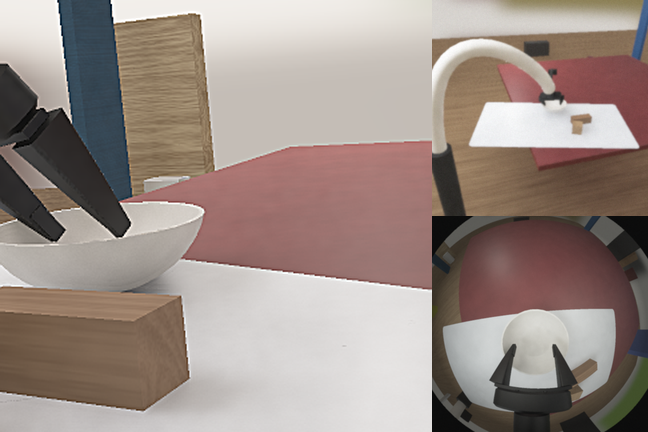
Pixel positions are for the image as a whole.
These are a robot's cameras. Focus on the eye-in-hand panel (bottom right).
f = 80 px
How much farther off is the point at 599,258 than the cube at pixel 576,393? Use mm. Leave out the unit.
89
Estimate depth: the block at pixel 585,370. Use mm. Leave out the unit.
161
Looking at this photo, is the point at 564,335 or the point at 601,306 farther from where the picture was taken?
point at 601,306
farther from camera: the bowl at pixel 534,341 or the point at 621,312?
point at 621,312
